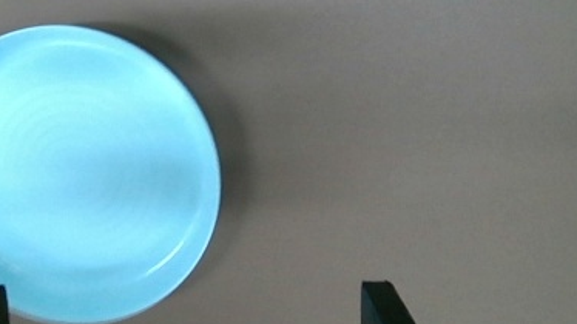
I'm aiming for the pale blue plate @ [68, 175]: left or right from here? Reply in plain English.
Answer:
For the pale blue plate @ [68, 175], it's left.
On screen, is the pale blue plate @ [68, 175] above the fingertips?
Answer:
Yes.
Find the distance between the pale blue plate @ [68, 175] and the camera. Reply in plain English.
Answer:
Somewhere near 14.7 in.
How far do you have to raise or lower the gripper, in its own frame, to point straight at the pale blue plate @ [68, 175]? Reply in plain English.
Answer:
It's 1.0 in down.
